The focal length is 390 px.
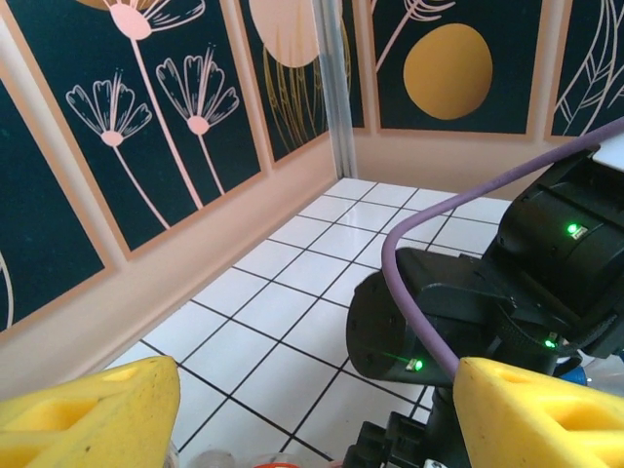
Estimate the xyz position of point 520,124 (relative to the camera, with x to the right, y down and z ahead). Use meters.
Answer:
(0.401, -0.214, 0.730)

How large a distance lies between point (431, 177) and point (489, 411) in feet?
2.851

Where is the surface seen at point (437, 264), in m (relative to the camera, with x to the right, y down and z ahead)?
(0.066, 0.015, 0.199)

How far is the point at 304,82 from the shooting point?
0.840 m

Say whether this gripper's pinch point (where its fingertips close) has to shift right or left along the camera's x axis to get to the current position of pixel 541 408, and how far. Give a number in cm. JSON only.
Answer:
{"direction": "right", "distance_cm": 3.9}

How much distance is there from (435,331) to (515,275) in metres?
0.083

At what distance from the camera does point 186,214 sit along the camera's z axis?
0.661 metres

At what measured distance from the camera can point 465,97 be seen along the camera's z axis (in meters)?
0.765

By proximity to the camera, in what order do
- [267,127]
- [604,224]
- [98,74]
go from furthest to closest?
[267,127] → [98,74] → [604,224]

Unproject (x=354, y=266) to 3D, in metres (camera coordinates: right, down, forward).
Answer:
(0.075, 0.052, 0.654)

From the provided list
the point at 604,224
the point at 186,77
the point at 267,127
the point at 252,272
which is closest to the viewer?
the point at 604,224

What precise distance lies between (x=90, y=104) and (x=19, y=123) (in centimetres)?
8.7

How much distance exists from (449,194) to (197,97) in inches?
20.95

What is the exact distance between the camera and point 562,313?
19.4cm

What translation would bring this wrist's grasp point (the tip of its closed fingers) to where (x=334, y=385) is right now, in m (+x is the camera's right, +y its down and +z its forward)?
(0.028, 0.146, 0.370)

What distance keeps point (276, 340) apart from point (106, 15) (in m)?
0.489

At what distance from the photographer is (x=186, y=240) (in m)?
0.671

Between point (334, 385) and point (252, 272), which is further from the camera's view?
point (252, 272)

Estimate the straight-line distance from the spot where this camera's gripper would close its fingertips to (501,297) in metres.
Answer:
0.135

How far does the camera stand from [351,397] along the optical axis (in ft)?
1.467

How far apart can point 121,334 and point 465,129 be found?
0.748 meters

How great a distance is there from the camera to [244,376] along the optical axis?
497mm

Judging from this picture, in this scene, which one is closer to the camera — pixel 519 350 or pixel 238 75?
pixel 519 350

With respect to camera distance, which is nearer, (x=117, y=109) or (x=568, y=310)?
(x=568, y=310)

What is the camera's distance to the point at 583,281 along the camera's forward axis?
0.180 meters

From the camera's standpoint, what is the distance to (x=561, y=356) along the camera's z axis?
193mm

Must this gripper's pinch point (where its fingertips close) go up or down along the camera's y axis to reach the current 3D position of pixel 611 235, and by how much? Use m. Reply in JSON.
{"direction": "up", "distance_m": 0.035}
